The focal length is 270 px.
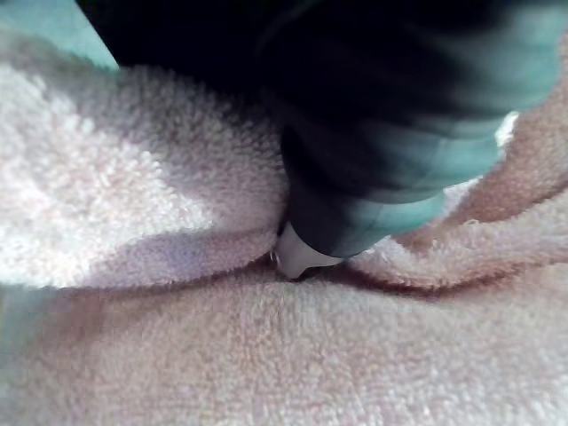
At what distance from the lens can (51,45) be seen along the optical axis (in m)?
0.08

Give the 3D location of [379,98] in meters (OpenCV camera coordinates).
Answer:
(0.021, -0.029, 0.062)

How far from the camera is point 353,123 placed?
6.8 centimetres

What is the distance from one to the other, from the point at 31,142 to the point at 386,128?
0.361 ft

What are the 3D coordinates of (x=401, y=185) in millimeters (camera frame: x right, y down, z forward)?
(29, -10, 69)

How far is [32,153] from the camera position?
8.7 centimetres

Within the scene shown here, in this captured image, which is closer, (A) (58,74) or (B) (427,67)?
(B) (427,67)

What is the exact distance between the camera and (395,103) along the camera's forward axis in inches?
2.41

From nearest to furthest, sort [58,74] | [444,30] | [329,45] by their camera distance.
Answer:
[444,30]
[329,45]
[58,74]

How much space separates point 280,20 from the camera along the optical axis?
0.06m

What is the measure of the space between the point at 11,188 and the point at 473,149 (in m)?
0.14

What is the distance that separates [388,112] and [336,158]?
0.056 feet

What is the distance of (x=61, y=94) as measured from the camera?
84 millimetres

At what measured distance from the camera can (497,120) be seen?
61 mm

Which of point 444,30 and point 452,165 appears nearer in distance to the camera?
point 444,30

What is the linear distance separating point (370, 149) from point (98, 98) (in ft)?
0.28

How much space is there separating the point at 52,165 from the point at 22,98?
22 millimetres

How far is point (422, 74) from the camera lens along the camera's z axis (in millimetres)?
54

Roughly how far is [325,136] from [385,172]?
19mm

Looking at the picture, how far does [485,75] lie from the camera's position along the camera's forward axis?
5.2 cm

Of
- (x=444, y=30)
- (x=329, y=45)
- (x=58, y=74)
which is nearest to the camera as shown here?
(x=444, y=30)

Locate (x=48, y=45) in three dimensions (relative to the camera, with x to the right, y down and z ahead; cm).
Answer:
(-7.5, -5.5, 8.2)
